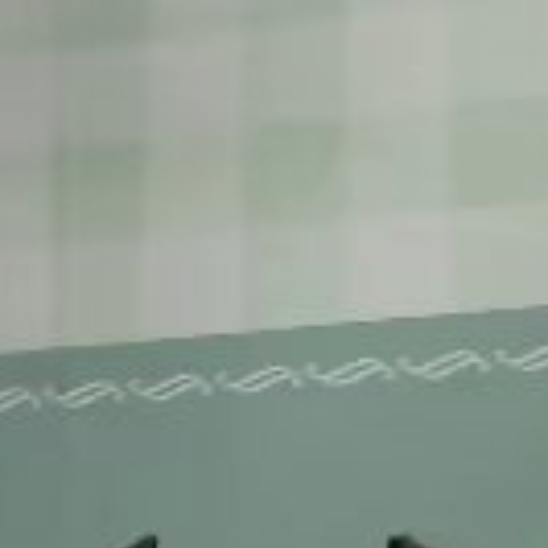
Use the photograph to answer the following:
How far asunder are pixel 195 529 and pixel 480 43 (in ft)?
0.72

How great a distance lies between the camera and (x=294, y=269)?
0.38 metres

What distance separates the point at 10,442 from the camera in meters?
0.38

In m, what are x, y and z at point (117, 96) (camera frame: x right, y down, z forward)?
(-0.065, -0.073, 0.400)

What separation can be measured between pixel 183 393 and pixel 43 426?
0.06 m

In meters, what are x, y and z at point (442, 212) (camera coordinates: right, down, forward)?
(0.066, -0.024, 0.372)

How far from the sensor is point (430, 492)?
35.5 cm

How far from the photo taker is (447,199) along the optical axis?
373 mm

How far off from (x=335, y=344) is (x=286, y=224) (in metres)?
0.05

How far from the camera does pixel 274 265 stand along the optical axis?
37.9cm

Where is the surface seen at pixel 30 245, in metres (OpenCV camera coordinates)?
(-0.101, -0.012, 0.396)

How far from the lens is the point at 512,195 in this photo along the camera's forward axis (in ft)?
1.21

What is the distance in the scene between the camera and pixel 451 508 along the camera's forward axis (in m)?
0.35

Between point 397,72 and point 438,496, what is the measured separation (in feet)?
0.55

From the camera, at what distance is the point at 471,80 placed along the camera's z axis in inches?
14.92

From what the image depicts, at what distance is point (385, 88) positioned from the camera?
1.259ft

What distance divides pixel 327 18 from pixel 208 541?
214mm

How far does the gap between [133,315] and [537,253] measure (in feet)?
0.53
